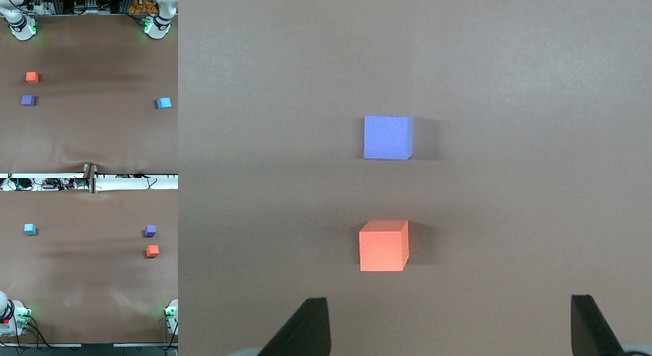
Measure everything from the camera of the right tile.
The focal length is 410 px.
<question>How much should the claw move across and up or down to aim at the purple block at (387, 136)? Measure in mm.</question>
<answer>112 to the left; 35 up</answer>
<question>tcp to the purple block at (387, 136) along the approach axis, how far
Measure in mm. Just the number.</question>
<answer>421</answer>
